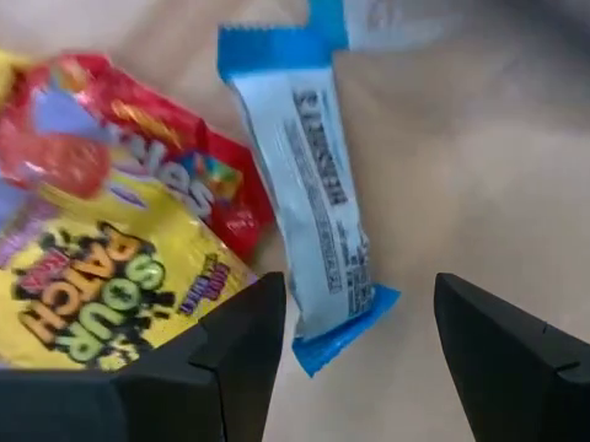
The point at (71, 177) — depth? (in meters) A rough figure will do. 0.11 meters
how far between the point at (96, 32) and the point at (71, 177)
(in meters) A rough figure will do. 0.04 meters
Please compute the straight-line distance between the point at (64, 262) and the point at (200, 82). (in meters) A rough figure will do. 0.06 meters
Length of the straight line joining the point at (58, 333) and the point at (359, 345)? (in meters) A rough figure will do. 0.09 meters
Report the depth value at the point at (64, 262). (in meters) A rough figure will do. 0.11 meters
